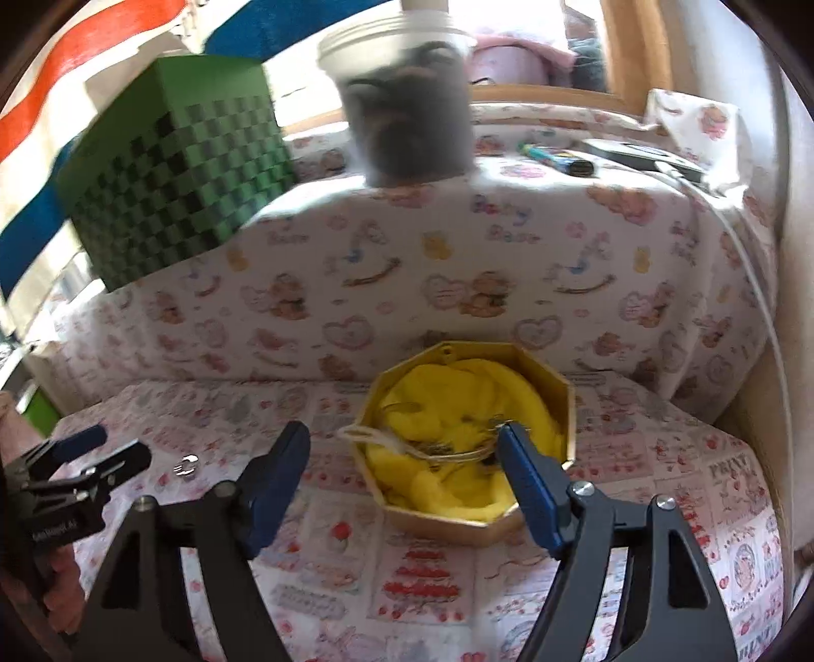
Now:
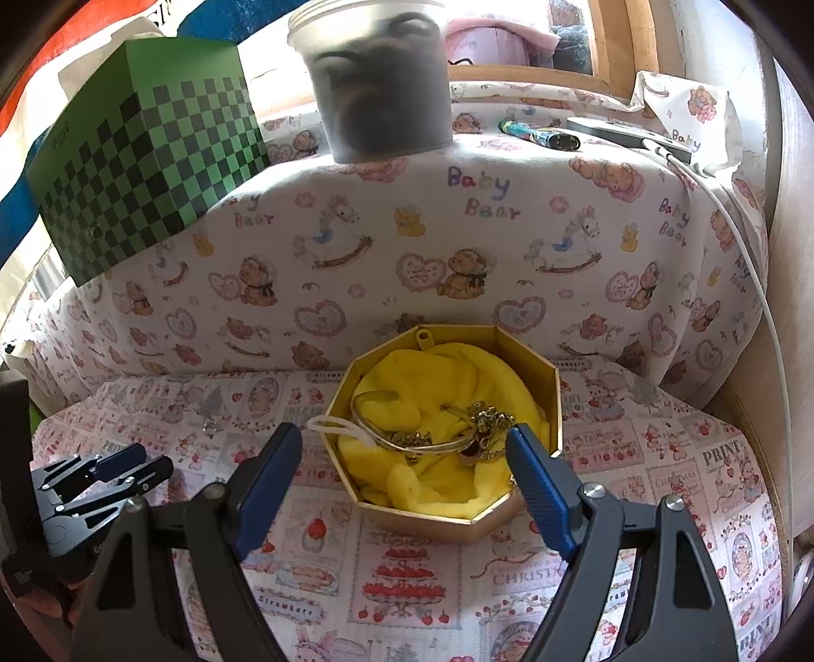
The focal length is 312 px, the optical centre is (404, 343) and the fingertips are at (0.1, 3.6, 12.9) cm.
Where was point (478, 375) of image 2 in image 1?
[497, 389]
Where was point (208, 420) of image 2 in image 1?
[235, 426]
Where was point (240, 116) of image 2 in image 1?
[270, 134]
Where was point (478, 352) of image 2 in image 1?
[498, 367]
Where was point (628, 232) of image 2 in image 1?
[641, 255]
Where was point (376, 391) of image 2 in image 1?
[402, 403]
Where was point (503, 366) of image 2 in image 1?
[521, 381]
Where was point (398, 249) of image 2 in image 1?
[425, 270]
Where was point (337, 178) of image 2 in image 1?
[368, 203]
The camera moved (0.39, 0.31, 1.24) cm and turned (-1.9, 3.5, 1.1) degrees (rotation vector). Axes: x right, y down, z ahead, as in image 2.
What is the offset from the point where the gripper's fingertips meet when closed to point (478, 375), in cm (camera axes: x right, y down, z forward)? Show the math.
Same point in image 1: (497, 389)
Lens distortion: small
Without the rotation = (497, 389) rotated by (1.9, -3.5, -1.1) degrees = (477, 376)
Parallax in x = 477 − 478 = -1 px, too small to triangulate
Estimated depth ≈ 18.4 cm
Right of the camera = (x − centre x) × depth ÷ focal length = (478 − 404) × 18.4 ÷ 312 = 4.4 cm
Down from the camera = (y − centre y) × depth ÷ focal length = (375 − 343) × 18.4 ÷ 312 = 1.9 cm
Offset = (right, down, depth) − fingertips = (4.4, 1.9, 18.4) − (0.1, 3.6, 12.9) = (4.3, -1.7, 5.5) cm
Between the fingers? no
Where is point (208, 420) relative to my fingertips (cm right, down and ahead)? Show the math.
Same point in image 1: (235, 426)
Lens distortion: too large to triangulate
Estimated depth ≈ 21.6 cm
Right of the camera ≈ -16.3 cm
Down from the camera ≈ 6.4 cm
Offset = (right, down, depth) − fingertips = (-16.3, 6.4, 21.6) − (0.1, 3.6, 12.9) = (-16.4, 2.8, 8.7) cm
Between the fingers? no
